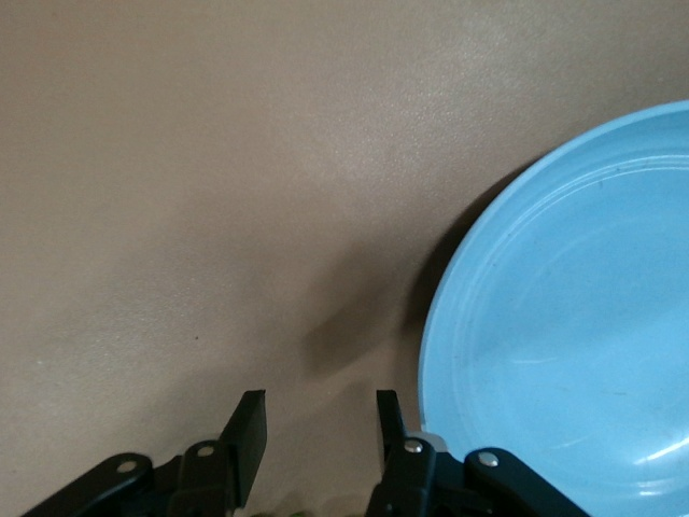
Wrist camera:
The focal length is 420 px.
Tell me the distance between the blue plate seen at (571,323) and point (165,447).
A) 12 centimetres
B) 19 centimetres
B
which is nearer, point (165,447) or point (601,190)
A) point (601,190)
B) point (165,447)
A
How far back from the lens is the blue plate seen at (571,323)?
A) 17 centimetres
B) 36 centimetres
A
